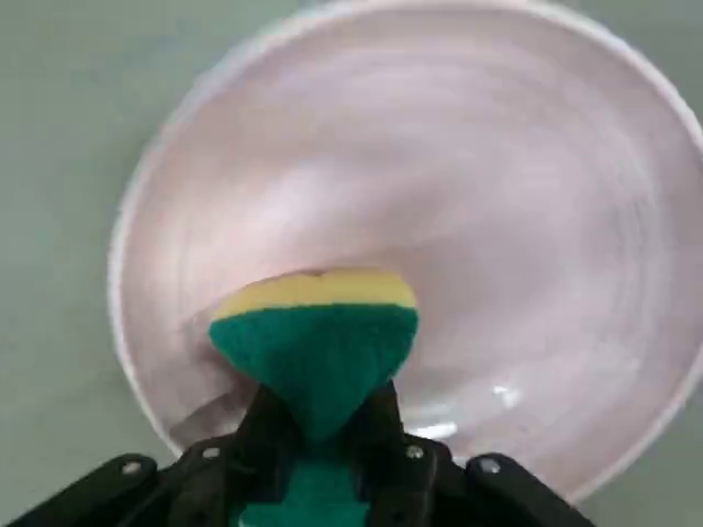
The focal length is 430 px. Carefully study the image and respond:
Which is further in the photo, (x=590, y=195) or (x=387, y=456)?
(x=590, y=195)

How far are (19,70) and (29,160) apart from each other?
28 millimetres

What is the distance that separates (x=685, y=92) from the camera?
0.137 meters

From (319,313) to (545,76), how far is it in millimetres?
98

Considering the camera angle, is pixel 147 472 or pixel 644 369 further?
pixel 644 369

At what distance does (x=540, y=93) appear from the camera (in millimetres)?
128

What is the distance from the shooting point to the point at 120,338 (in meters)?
0.141

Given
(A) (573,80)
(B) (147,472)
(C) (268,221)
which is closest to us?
(B) (147,472)

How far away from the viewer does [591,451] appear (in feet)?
0.543

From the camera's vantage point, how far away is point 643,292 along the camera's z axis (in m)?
0.149

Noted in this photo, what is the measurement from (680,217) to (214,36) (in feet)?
0.516

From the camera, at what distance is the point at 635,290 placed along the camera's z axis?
150 mm

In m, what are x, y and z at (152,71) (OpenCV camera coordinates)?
(-0.063, -0.061, 0.131)

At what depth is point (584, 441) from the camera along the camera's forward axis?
167mm

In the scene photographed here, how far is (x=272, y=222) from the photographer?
14.7 cm

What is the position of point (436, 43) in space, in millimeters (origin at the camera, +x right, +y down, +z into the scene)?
(23, -64, 120)

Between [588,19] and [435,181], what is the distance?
0.066 meters

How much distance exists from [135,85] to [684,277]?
0.190 m

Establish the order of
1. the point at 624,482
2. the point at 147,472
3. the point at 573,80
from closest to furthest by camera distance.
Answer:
the point at 147,472 → the point at 573,80 → the point at 624,482

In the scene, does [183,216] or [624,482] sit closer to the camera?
[183,216]

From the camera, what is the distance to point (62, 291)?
0.158m

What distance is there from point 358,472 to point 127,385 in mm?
113

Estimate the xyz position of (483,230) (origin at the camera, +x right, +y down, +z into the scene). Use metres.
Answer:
(0.045, -0.013, 0.149)
